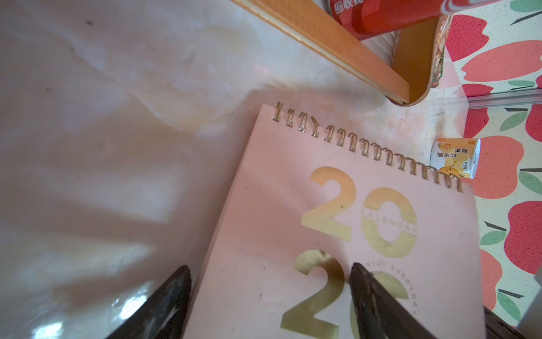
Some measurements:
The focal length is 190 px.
Shift the hand to face the red cola can at (369, 18): how much over and up or down? Reply in plain English.
Answer:
Approximately 70mm to the right and 114mm up.
I need the approach-axis distance from the fingertips to the red cola can at (369, 18). Reply in plain English.
Answer:
Approx. 96mm.
